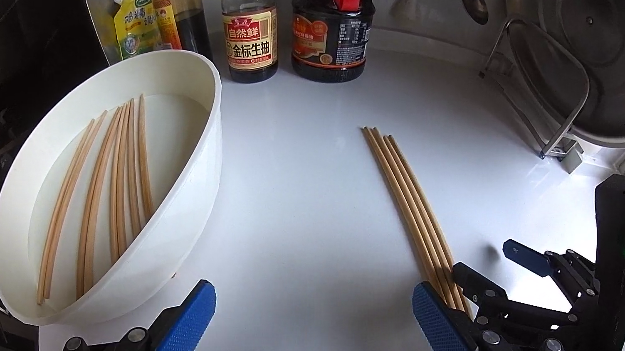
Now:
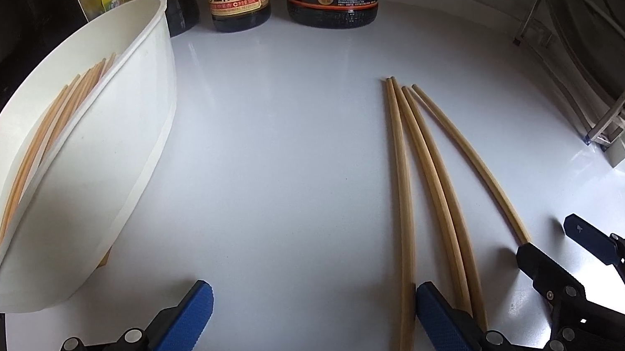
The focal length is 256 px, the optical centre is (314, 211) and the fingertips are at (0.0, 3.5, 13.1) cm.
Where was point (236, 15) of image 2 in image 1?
[252, 69]
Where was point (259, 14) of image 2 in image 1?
[270, 69]
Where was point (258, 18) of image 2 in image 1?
[268, 72]
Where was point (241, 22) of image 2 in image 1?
[255, 75]
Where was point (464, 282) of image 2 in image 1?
[446, 286]
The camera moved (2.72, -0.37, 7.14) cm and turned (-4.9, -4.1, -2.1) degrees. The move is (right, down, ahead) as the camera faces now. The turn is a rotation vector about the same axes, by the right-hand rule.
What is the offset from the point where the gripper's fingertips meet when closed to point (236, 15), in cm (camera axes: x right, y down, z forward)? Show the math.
In image 1: (252, 69)
Lens distortion: too large to triangulate
Estimated depth ≈ 19.3 cm
Right of the camera ≈ -7.9 cm
Down from the camera ≈ -20.0 cm
Offset = (right, down, depth) - fingertips = (-7.9, -20.0, 19.3) - (0.0, 3.5, 13.1) = (-7.9, -23.5, 6.2) cm
Would the fingertips close on that exact spot? no
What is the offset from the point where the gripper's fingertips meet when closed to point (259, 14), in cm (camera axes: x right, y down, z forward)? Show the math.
In image 1: (270, 69)
Lens distortion: too large to triangulate
Estimated depth ≈ 20.5 cm
Right of the camera ≈ -5.8 cm
Down from the camera ≈ -20.7 cm
Offset = (right, down, depth) - fingertips = (-5.8, -20.7, 20.5) - (0.0, 3.5, 13.1) = (-5.8, -24.2, 7.4) cm
Would the fingertips close on that exact spot? no
